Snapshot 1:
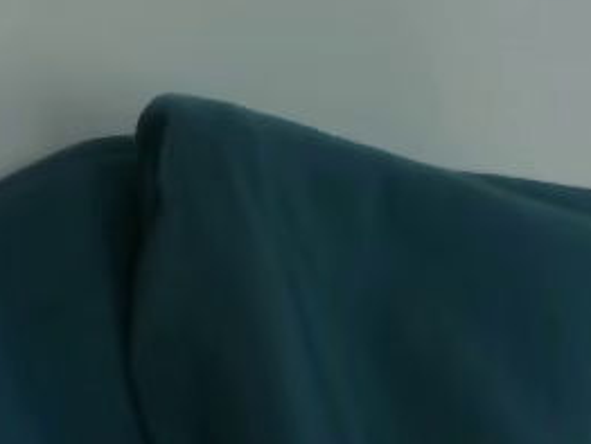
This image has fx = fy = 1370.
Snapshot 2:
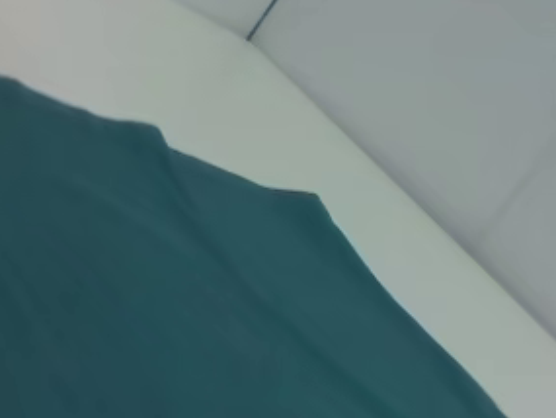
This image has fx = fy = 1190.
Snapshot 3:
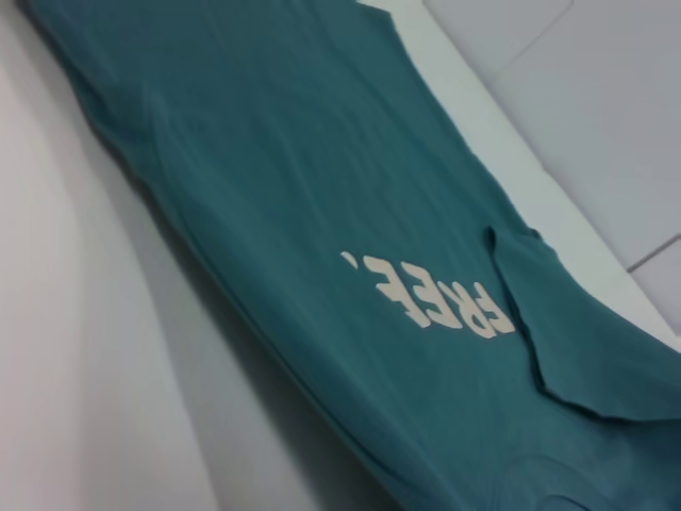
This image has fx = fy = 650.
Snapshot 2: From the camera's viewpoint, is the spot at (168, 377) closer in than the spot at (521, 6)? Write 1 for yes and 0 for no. 1
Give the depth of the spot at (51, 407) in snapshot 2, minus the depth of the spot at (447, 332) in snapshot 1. 116 mm.
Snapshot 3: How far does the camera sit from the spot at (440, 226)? 512 mm.
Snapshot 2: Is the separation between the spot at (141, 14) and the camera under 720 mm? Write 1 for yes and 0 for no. 0
